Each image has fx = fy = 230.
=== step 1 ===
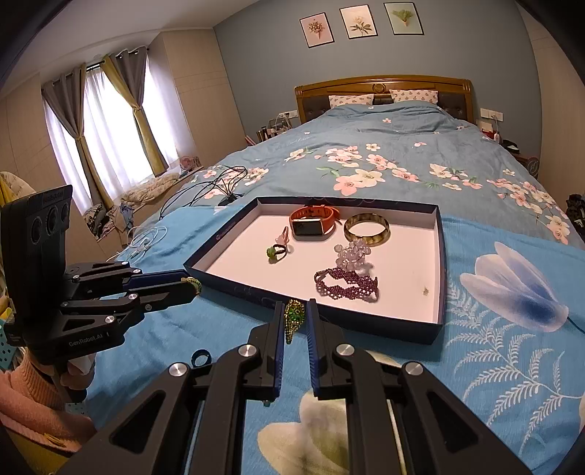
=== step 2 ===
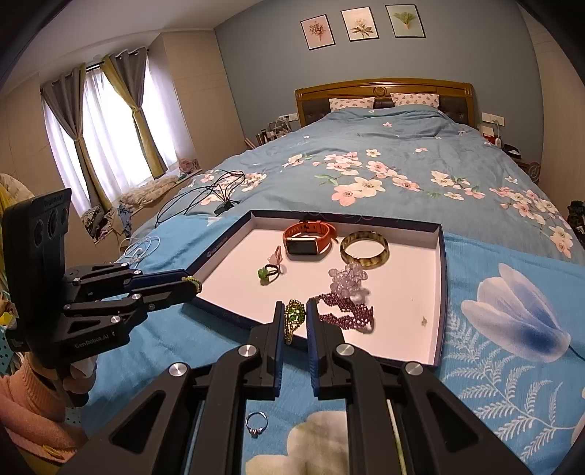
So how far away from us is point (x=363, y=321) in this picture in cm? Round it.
20

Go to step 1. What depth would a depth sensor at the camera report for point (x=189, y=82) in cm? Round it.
180

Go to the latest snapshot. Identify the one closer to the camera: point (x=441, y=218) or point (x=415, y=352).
point (x=415, y=352)

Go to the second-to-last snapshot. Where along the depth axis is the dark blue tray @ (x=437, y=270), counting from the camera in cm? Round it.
20

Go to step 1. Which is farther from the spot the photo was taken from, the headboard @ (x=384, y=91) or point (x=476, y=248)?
headboard @ (x=384, y=91)

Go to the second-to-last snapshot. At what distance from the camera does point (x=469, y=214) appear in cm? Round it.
38

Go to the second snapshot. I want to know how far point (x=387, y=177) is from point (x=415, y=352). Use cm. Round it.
57

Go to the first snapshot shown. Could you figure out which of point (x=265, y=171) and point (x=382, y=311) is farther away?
point (x=265, y=171)

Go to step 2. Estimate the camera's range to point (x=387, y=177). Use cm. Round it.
60

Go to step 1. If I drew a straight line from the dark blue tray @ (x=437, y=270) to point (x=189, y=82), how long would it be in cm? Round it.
288

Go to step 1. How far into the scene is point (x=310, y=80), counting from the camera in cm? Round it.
187

